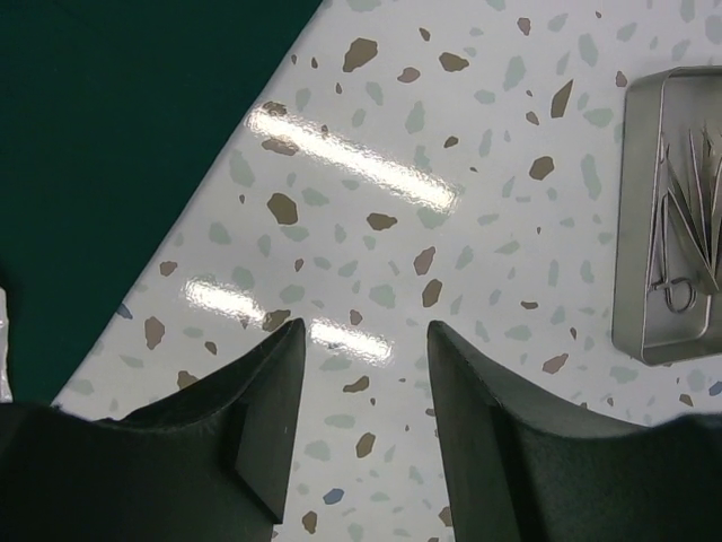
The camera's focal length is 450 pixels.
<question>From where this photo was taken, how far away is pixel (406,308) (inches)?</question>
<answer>11.9 in</answer>
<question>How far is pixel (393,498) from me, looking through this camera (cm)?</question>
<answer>33.3 cm</answer>
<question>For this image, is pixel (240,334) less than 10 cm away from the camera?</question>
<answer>No</answer>
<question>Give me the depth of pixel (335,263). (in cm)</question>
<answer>28.6 cm</answer>
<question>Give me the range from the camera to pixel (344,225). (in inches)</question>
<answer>11.1 in</answer>
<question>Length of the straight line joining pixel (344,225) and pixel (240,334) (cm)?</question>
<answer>9.6 cm</answer>
